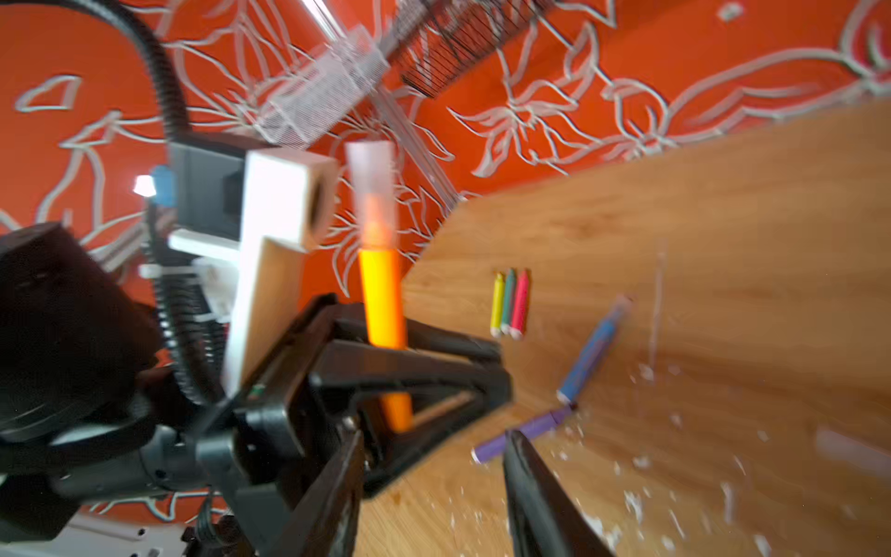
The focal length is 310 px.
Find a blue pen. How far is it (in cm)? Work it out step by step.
Location: (601, 337)
Opposite edges: (563, 402), (626, 296)
Apparent size = sqrt((626 - 563)^2 + (402 - 296)^2) = 123 px
Actual size: about 13.7 cm
Distance = focal length * actual size / apparent size = 310 * 13.7 / 123 = 34.5 cm
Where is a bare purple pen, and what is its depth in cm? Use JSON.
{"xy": [545, 422], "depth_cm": 31.8}
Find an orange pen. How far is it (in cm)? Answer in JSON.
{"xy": [369, 155], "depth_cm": 10.3}
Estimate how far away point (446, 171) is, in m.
0.868
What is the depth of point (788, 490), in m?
0.202
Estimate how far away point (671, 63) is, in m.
0.443
